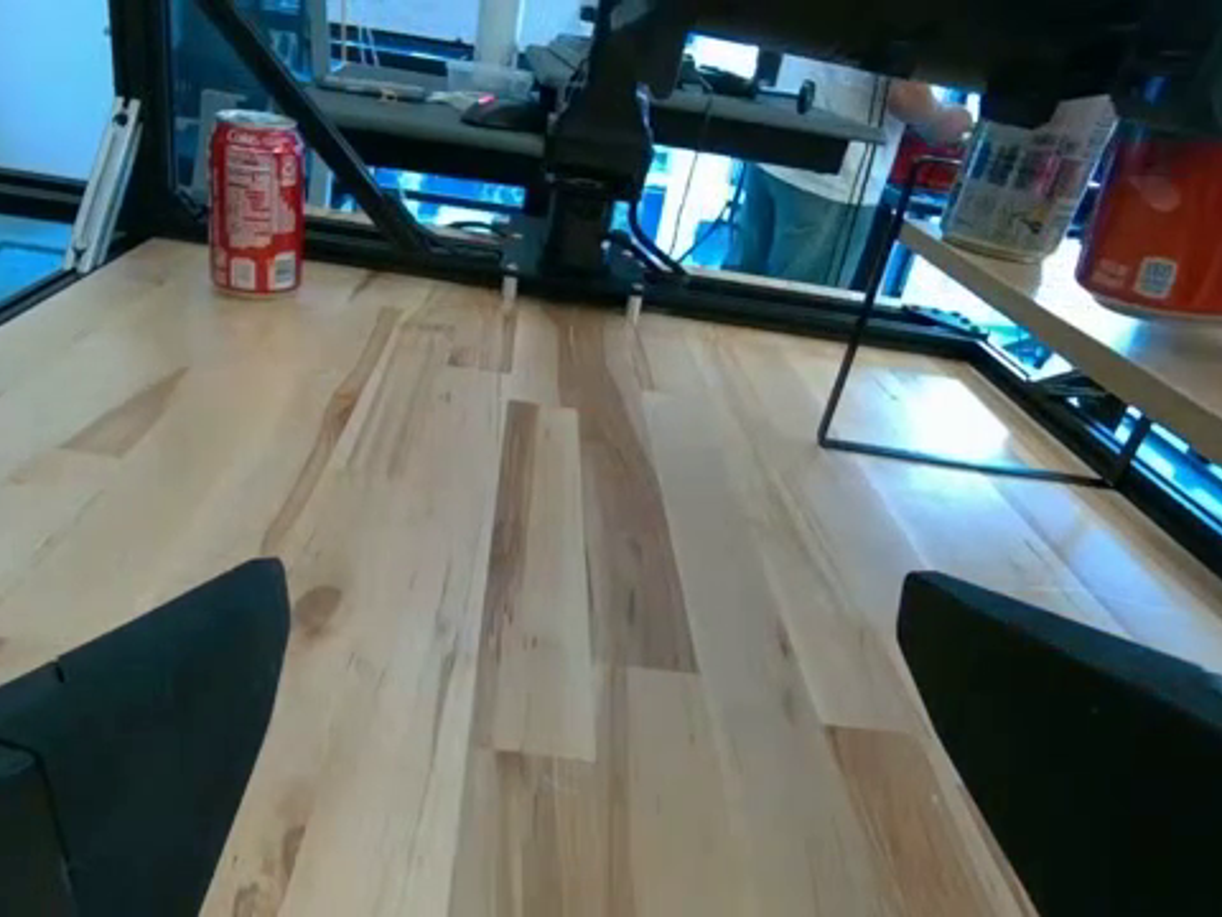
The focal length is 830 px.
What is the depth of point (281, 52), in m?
0.721
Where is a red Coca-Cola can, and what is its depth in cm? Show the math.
Pixel: (255, 149)
Endpoints: (257, 113), (257, 294)
Apparent size = 294 - 113 = 181 px
Actual size ≈ 12.2 cm
Distance = focal length * actual size / apparent size = 830 * 12.2 / 181 = 55.9 cm
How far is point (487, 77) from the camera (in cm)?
129.5
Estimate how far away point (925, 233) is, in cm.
43.9
